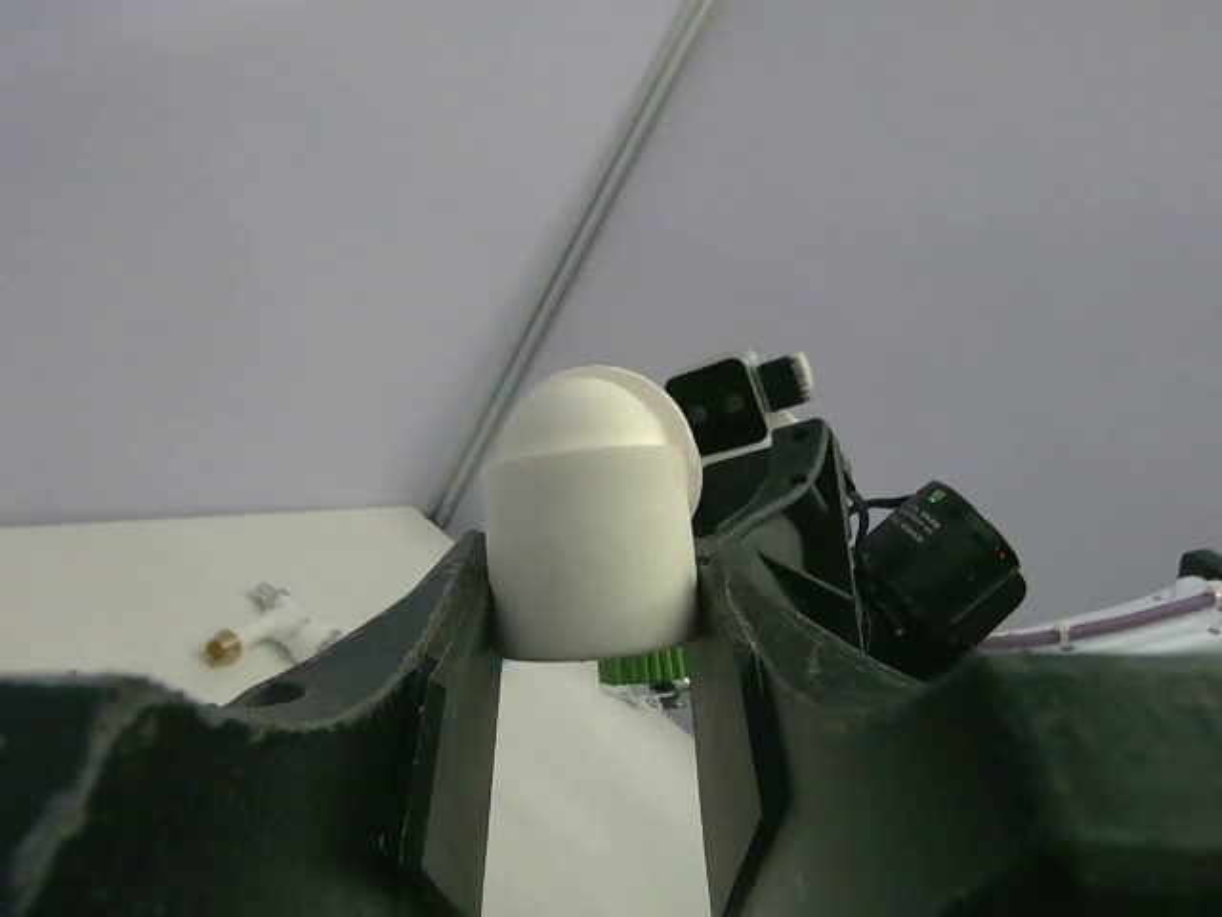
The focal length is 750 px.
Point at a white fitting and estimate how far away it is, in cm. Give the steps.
Location: (592, 482)
Edges: (487, 513), (692, 513)
Apparent span = 692 − 487 = 205 px
Actual span ≈ 3.4 cm
Depth = focal length × actual span / apparent span = 750 × 3.4 / 205 = 12.4 cm
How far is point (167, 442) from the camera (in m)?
0.676
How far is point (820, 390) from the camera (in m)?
0.863
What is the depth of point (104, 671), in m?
0.516
